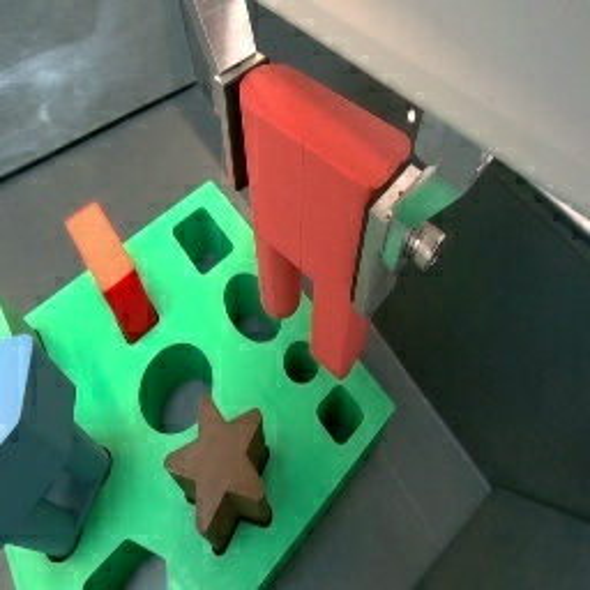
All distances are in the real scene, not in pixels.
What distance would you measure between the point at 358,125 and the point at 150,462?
206 mm

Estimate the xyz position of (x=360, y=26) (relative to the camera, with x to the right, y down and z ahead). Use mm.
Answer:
(15, -43, 76)

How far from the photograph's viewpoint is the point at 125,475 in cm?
23.2

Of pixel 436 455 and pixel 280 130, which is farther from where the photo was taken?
pixel 436 455

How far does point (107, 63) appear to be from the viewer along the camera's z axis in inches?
17.88

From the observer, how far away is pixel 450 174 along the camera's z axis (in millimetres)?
91

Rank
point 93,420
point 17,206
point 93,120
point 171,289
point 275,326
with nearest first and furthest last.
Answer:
1. point 93,420
2. point 171,289
3. point 275,326
4. point 17,206
5. point 93,120

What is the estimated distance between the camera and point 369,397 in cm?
25.5

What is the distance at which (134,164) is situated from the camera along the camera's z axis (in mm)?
432

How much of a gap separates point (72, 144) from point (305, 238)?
0.431m

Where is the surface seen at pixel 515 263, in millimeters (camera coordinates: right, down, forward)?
(143, -15, 225)

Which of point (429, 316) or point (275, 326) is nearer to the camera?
point (429, 316)

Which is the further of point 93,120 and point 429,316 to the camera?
point 93,120

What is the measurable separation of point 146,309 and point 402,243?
0.705ft

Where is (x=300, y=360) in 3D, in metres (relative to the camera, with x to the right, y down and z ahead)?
(0.010, 0.040, 0.292)

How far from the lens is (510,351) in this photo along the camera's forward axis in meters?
0.241

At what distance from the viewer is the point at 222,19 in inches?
5.00

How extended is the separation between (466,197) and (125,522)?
0.889ft

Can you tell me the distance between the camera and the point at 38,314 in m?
0.285

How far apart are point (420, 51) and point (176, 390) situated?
28.1 centimetres

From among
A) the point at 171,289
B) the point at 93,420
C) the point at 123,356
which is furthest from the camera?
the point at 171,289

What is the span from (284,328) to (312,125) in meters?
0.173

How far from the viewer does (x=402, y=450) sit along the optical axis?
11.36 inches
